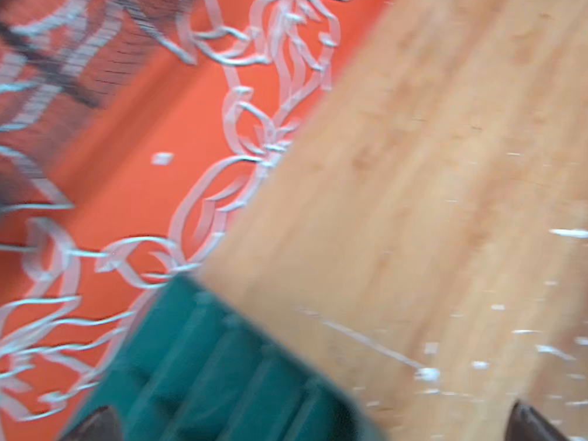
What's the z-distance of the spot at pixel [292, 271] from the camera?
501 mm.
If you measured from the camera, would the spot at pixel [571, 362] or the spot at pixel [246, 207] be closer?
The spot at pixel [571, 362].
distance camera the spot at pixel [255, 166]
651 mm.
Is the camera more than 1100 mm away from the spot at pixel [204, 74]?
No.
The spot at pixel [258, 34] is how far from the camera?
586 mm.
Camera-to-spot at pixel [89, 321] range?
558 mm.
